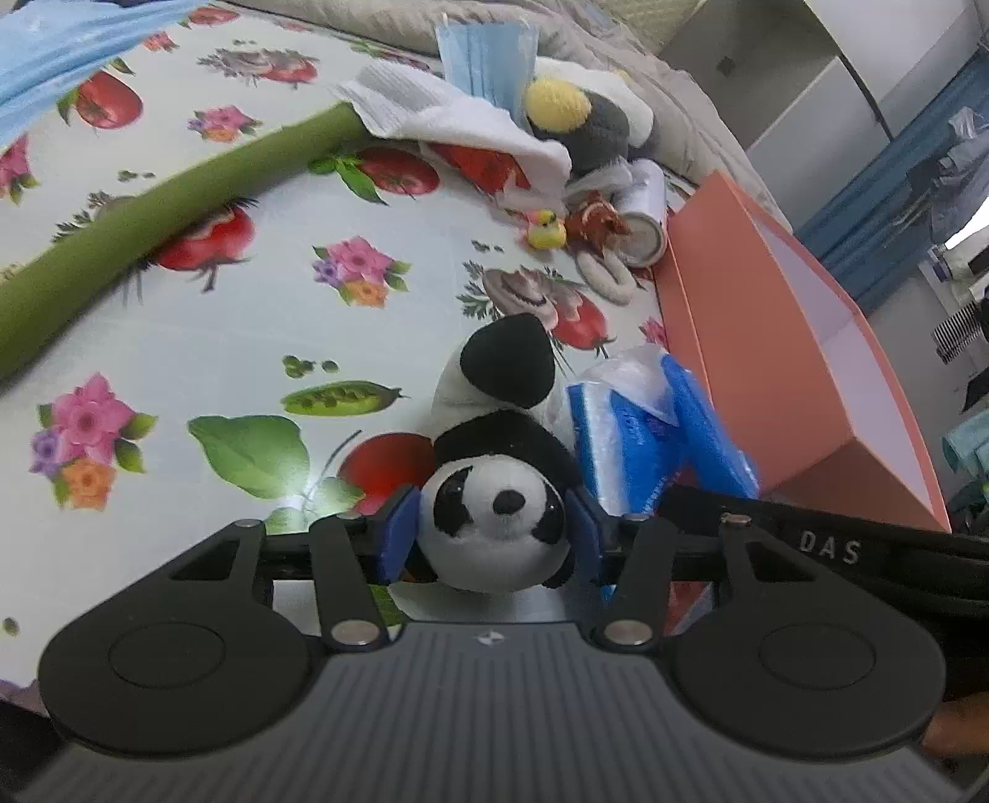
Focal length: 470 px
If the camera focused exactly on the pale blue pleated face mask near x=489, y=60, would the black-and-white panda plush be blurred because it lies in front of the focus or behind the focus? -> in front of the focus
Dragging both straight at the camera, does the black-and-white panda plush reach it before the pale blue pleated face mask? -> yes
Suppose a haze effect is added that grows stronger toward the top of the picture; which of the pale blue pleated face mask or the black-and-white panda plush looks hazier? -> the pale blue pleated face mask
